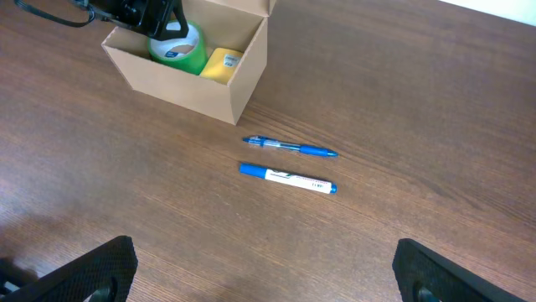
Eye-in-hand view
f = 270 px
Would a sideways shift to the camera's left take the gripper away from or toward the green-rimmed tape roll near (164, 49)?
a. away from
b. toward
b

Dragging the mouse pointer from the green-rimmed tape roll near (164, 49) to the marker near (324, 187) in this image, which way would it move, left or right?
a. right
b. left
a

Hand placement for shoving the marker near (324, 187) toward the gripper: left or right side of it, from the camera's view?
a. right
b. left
a

